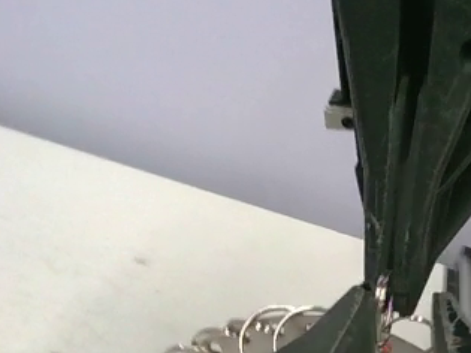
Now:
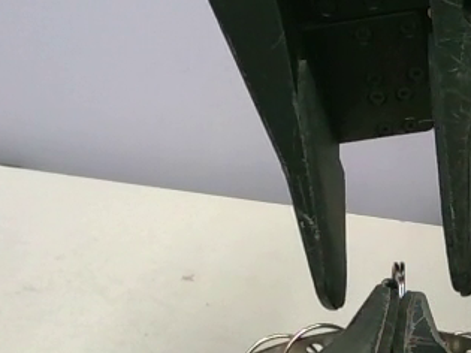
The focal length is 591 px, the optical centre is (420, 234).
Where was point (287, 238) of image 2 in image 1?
[244, 237]
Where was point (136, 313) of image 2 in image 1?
[81, 288]
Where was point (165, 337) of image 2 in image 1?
[108, 317]
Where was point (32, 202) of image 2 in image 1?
out of view
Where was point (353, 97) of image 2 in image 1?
moved
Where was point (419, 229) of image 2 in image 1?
hidden
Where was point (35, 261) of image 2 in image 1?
out of view
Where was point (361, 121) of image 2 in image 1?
moved
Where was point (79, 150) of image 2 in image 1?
[43, 110]
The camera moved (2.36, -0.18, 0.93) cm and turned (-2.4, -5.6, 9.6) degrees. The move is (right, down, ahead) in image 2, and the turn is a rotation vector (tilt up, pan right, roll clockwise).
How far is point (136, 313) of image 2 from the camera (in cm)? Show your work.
Same point in image 1: (81, 288)
Lens distortion: small
Without the rotation = (81, 288) rotated by (2.4, 5.6, -9.6) degrees = (166, 309)
Parallax in x = 166 - 136 = 30 px
Pixels from centre = 166 - 420 = -254 px
Depth = (focal length * move right - pixels from centre * move ahead) / parallax = (591 * 2.36 - (-254) * 0.93) / 30 = (1394.76 - (-236.22)) / 30 = 1630.98 / 30 = 54.4 cm
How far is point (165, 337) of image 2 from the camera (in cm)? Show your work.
Same point in image 1: (108, 317)
Lens distortion: small
Without the rotation = (108, 317) rotated by (2.4, 5.6, -9.6) degrees = (195, 333)
Parallax in x = 195 - 165 = 30 px
Pixels from centre = 195 - 420 = -225 px
Depth = (focal length * move right - pixels from centre * move ahead) / parallax = (591 * 2.36 - (-225) * 0.93) / 30 = (1394.76 - (-209.25)) / 30 = 1604.01 / 30 = 53.5 cm
